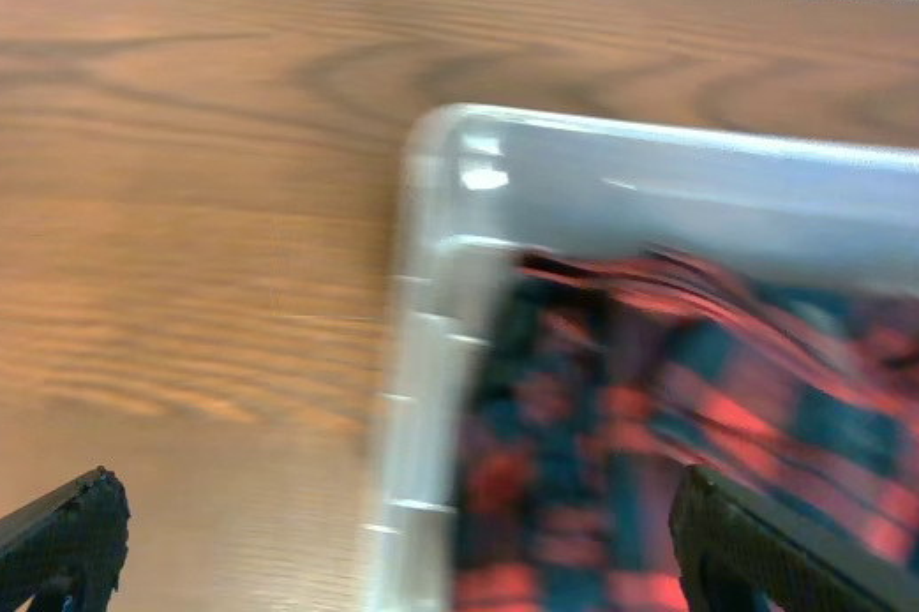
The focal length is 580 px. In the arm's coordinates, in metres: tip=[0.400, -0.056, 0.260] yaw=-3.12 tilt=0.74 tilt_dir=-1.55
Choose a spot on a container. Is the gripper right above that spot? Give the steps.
Container: pixel (815, 214)
Where the gripper would land: (385, 473)
Error right in the image ≈ 0.216 m
Error up in the image ≈ 0.127 m
Image right, in the arm's axes = (cos(yaw), sin(yaw)) = (cos(-3.12), sin(-3.12)) = (-1.000, -0.022)
Image up, in the arm's axes = (-sin(yaw), cos(yaw)) = (0.022, -1.000)
Move = error right × image right + error up × image up = 0.216 × (-1.000, -0.022) + 0.127 × (0.022, -1.000) = (-0.213, -0.132) m
Target = tip + move = (0.400, -0.056) + (-0.213, -0.132) = (0.187, -0.188) m
Distance to move = √((-0.213)² + (-0.132)²) = 0.251 m
Lined up (within 0.02 m)? 0.251 ≥ 0.02, so no
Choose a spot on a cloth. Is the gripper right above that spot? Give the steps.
Cloth: pixel (667, 365)
Where the gripper would land: (385, 473)
Error right in the image ≈ 0.138 m
Error up in the image ≈ 0.053 m
Image right, in the arm's axes = (cos(yaw), sin(yaw)) = (cos(-3.12), sin(-3.12)) = (-1.000, -0.022)
Image up, in the arm's axes = (-sin(yaw), cos(yaw)) = (0.022, -1.000)
Move = error right × image right + error up × image up = 0.138 × (-1.000, -0.022) + 0.053 × (0.022, -1.000) = (-0.137, -0.056) m
Target = tip + move = (0.400, -0.056) + (-0.137, -0.056) = (0.263, -0.112) m
Distance to move = √((-0.137)² + (-0.056)²) = 0.148 m
Lined up (within 0.02 m)? 0.148 ≥ 0.02, so no
